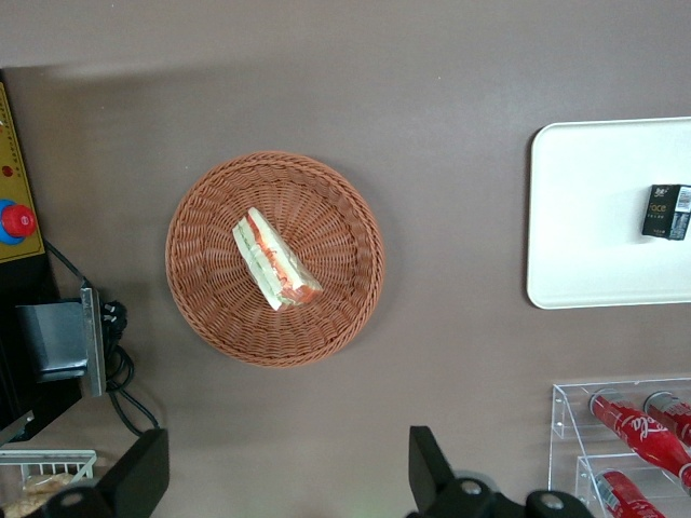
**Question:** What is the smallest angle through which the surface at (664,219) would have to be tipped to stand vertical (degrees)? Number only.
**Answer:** 3

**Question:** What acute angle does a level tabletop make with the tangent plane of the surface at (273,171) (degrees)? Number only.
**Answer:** 59

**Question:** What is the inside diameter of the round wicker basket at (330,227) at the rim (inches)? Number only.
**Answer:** 10.7

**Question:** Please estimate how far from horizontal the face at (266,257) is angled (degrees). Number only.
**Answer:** 37

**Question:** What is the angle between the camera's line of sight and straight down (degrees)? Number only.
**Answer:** 10

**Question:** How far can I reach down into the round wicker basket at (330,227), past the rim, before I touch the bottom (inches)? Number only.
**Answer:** 1.9

